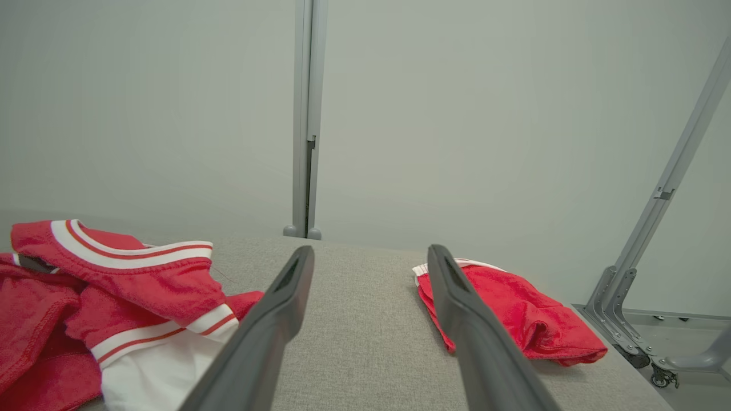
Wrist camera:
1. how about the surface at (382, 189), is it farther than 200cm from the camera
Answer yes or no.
No
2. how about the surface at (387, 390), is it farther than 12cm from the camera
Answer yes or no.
Yes
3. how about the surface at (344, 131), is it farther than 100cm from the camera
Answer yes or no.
No
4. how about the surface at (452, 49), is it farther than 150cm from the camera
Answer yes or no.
No
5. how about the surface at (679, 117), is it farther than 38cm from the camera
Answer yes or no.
Yes
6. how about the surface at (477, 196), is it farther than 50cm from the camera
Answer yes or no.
Yes
